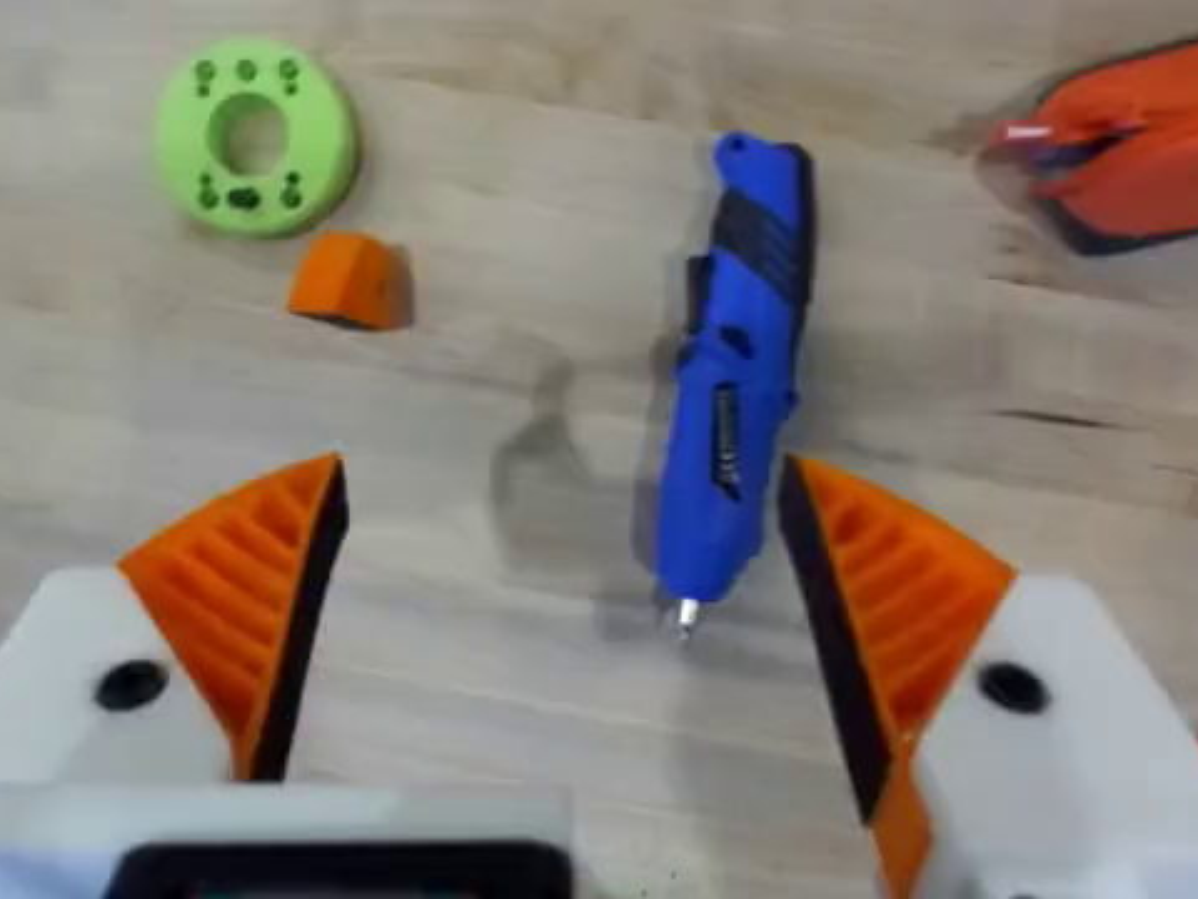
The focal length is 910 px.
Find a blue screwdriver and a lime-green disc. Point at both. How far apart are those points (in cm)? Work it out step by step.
Blue screwdriver: at (752, 275), depth ≈ 38.5 cm
Lime-green disc: at (253, 71), depth ≈ 41.4 cm
Difference across the image ≈ 24.2 cm
Depth difference = 41.4 − 38.5 = 2.9 cm
Distance = √(difference across the image² + depth difference²) = √(24.2² + 2.9²) = 24.4 cm
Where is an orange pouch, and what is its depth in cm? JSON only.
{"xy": [1184, 141], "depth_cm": 33.1}
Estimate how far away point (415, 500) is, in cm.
43.4
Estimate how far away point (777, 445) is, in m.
0.426
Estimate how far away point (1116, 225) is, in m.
0.380
